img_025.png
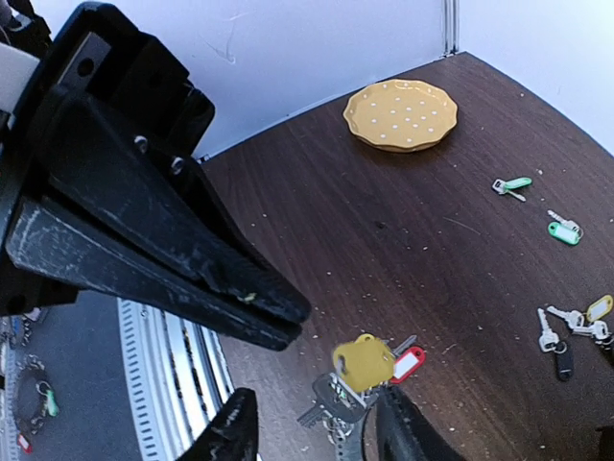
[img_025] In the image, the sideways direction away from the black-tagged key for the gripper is left.
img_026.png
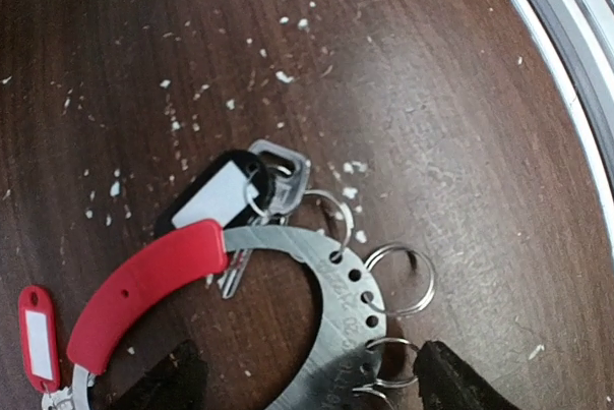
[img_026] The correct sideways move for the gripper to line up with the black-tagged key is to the left.
